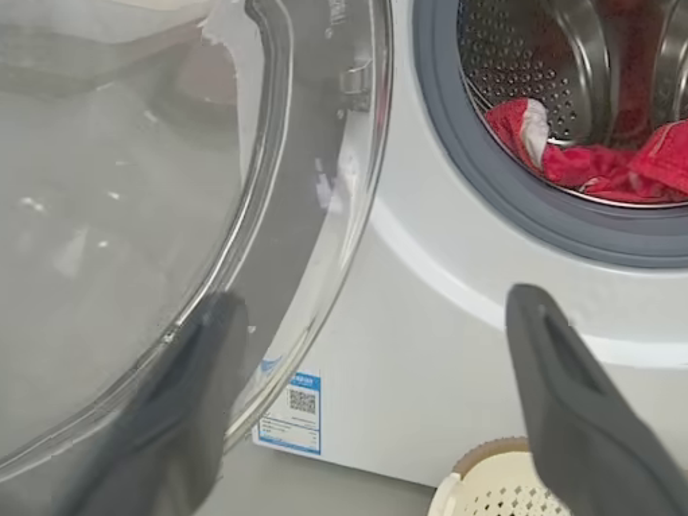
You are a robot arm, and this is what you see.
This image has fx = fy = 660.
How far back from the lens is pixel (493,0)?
Close to 75.5 cm.
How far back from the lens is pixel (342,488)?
Close to 68.7 cm.
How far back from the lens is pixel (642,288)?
Close to 49.2 cm.
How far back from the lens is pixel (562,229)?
Close to 49.0 cm.
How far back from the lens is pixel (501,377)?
Close to 55.2 cm.
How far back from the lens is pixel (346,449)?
Close to 65.7 cm.
